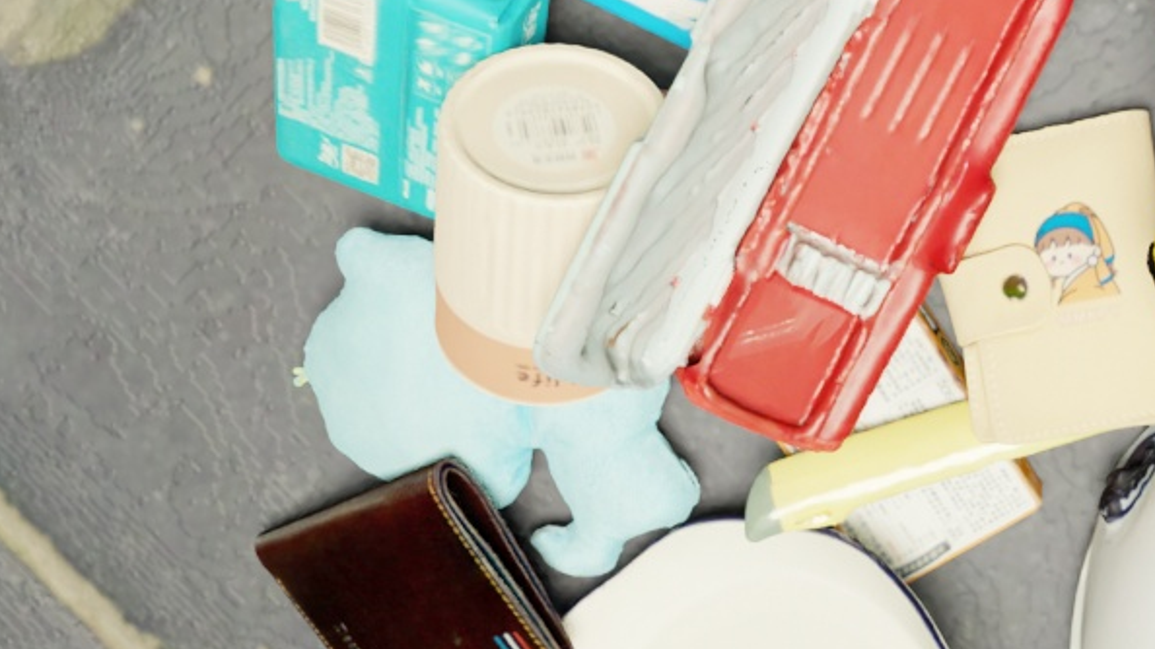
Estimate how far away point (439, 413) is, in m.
0.68
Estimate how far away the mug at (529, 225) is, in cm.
64.1
